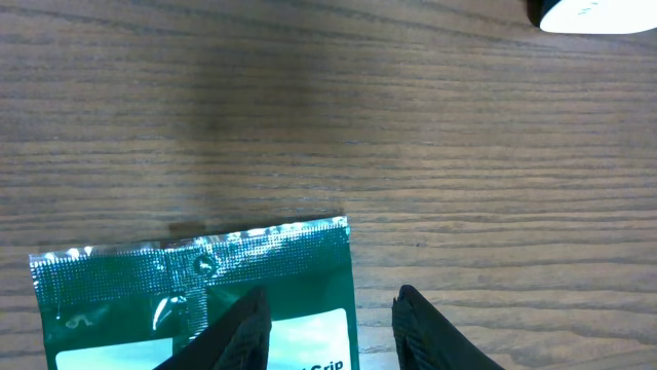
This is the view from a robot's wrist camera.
Question: For the spot at <618, 286> and the spot at <52, 319>, how much farther from the camera is the first?
Answer: 6.5 cm.

Question: For the spot at <527, 328> and the spot at <324, 228>, how much farther from the camera is the first?
Answer: 3.2 cm.

Question: For the spot at <461, 328> and the spot at <37, 269>, how much farther from the camera is the first?
Answer: 4.5 cm.

Question: In this picture, how far from the camera is the spot at <259, 274>?
Answer: 15.7 cm.

Question: Estimate the real-world distance between the spot at <527, 328> and the spot at <259, 274>.
Answer: 16.2 cm.

